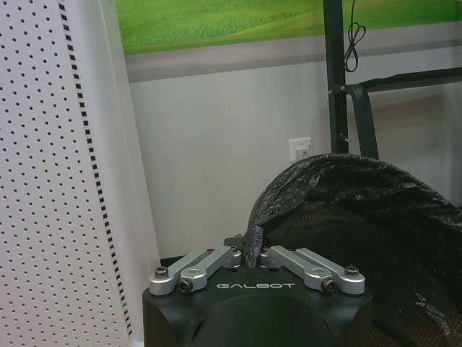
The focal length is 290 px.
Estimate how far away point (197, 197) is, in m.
1.029
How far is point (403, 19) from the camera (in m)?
0.989
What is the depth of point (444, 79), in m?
0.788
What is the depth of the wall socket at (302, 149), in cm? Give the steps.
True size ≈ 7.8 cm
Edges: (289, 151), (311, 149)
Size in pixels = sqrt((311 - 289)^2 + (151 - 149)^2) = 22 px
Distance = focal length * true size / size in pixels = 290 * 7.8 / 22 = 102.8 cm
